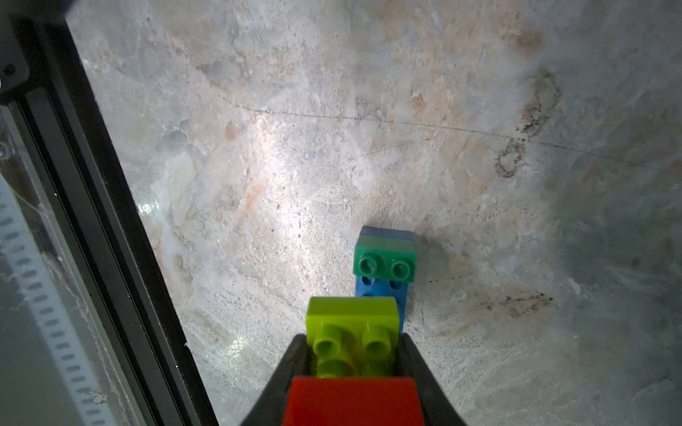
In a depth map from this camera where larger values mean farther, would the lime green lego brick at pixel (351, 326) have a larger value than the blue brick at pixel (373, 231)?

no

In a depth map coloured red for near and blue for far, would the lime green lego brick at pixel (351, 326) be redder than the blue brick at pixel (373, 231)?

yes

